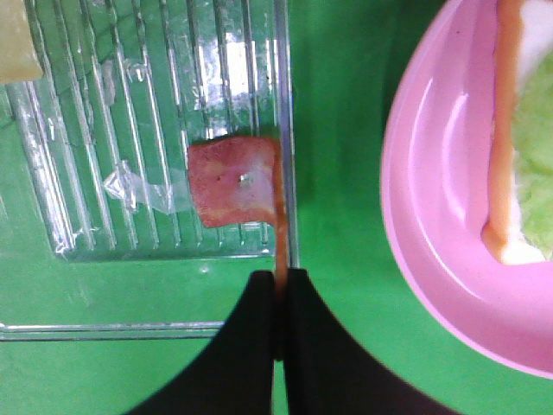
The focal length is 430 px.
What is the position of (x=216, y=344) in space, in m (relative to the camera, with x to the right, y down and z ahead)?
(-0.011, 0.029, 0.081)

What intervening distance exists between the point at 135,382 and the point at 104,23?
0.643 feet

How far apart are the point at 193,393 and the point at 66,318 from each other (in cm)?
20.4

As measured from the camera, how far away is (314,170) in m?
0.197

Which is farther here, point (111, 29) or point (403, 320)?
point (403, 320)

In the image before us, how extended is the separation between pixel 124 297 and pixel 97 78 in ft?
0.376

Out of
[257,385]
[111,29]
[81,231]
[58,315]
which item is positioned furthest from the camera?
[58,315]

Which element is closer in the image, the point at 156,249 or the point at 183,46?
the point at 183,46

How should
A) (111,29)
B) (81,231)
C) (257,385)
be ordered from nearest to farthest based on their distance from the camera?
(257,385), (111,29), (81,231)

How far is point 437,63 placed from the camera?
6.47 inches

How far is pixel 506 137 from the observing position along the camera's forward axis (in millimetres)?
165

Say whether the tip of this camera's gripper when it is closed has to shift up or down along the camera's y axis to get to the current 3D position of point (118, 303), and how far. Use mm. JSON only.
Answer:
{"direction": "down", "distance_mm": 30}

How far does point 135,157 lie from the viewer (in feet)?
0.650

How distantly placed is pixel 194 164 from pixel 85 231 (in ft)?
0.230

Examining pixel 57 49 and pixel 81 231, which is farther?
pixel 81 231

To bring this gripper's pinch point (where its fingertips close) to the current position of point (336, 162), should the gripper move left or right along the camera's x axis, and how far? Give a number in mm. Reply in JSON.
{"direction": "right", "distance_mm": 28}

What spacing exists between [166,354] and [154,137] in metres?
0.126

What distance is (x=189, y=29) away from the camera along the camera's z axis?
17.7 centimetres

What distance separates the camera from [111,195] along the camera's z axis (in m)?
0.206

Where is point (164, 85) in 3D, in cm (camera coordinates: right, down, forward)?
(-4.8, -4.5, 18.6)

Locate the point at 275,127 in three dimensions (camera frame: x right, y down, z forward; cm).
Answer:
(0.0, -2.7, 18.9)

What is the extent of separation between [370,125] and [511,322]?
117mm

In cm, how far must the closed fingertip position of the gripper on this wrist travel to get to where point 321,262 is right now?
9.7

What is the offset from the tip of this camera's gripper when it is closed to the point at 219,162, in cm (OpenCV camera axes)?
(-2.5, -4.3, 6.9)

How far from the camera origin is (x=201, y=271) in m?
0.220

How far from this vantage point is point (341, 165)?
0.195 metres

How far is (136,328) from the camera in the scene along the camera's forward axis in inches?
9.32
